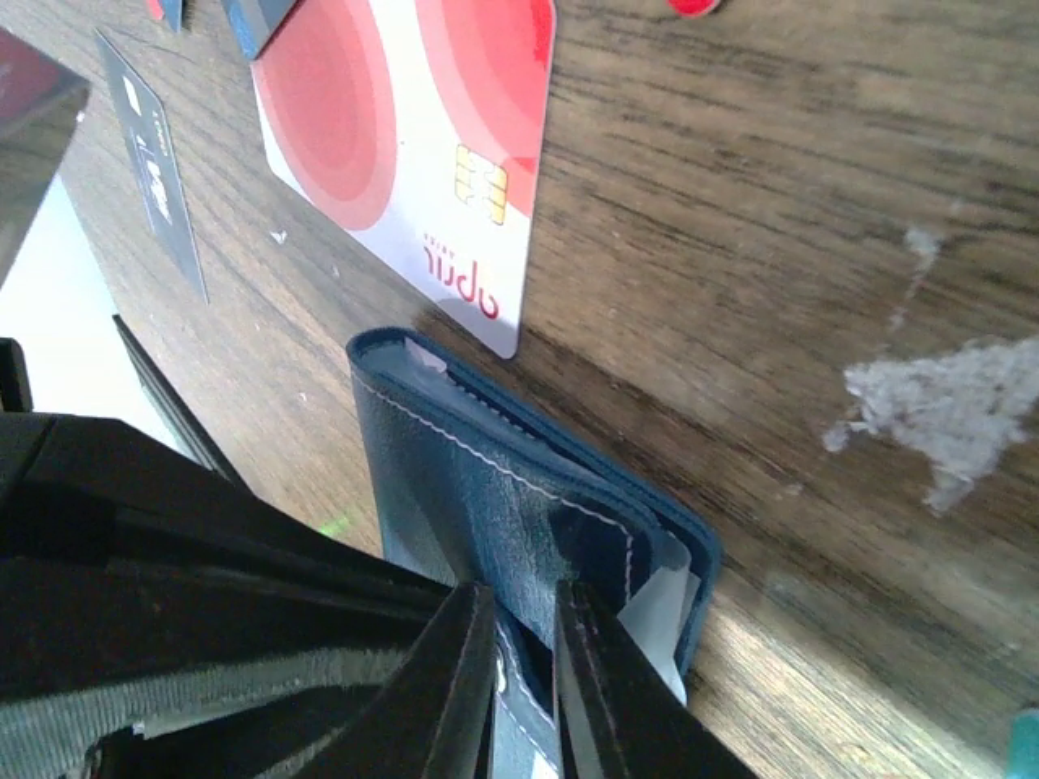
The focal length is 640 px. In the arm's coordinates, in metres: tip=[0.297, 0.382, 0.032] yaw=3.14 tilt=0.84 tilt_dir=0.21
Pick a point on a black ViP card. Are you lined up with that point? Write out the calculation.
Black ViP card: at (138, 109)
Where the gripper would land if it went straight down: (556, 595)
Gap right in the image ≈ -0.208 m
Gap up in the image ≈ 0.044 m
Image right, in the arm's axes = (cos(yaw), sin(yaw)) = (cos(3.14), sin(3.14)) = (-1.000, 0.002)
Image up, in the arm's axes = (-sin(yaw), cos(yaw)) = (-0.002, -1.000)
Move = gap right * image right + gap up * image up = -0.208 * (-1.000, 0.002) + 0.044 * (-0.002, -1.000) = (0.208, -0.044) m
Goal = tip + move = (0.297, 0.382) + (0.208, -0.044) = (0.505, 0.338) m
Length of the move = sqrt(0.208^2 + (-0.044)^2) = 0.213 m
Lined up (within 0.02 m)? 0.213 >= 0.02, so no
